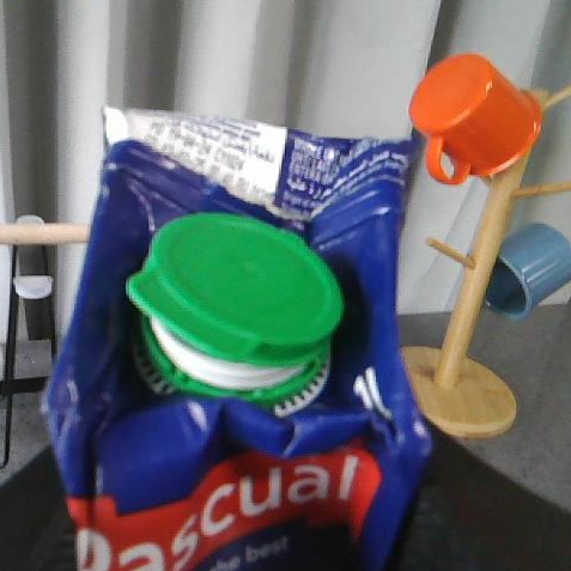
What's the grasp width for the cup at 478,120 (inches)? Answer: That'd be about 3.3 in.
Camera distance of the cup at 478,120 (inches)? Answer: Its depth is about 15.5 in.
